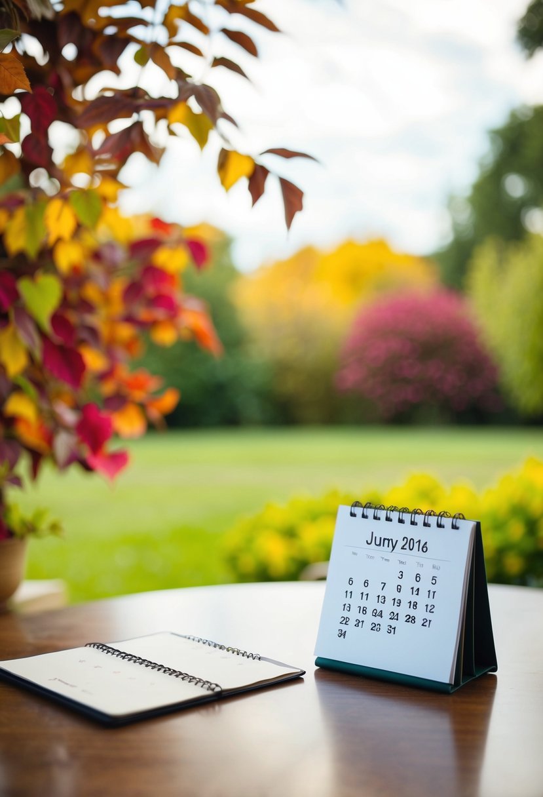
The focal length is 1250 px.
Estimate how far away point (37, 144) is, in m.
1.376
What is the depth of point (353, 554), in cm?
122.9
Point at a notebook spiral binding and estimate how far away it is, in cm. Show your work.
Pixel: (155, 666)
Edge pixels: (87, 642), (221, 690)
Apparent size = √((221 - 87)² + (690 - 642)²) = 142 px
Actual size ≈ 13.3 cm
Depth = focal length · actual size / apparent size = 1250 · 13.3 / 142 = 117.1 cm
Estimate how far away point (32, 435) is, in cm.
174.5
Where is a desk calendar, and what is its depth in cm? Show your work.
Pixel: (406, 598)
Edge pixels: (357, 502), (452, 690)
Apparent size = √((452 - 357)² + (690 - 502)²) = 211 px
Actual size ≈ 19.9 cm
Depth = focal length · actual size / apparent size = 1250 · 19.9 / 211 = 117.9 cm
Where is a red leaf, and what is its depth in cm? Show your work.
Pixel: (107, 110)
Edge pixels: (77, 118), (137, 101)
Apparent size = √((137 - 77)² + (118 - 101)²) = 62 px
Actual size ≈ 6.4 cm
Depth = focal length · actual size / apparent size = 1250 · 6.4 / 62 = 129.0 cm
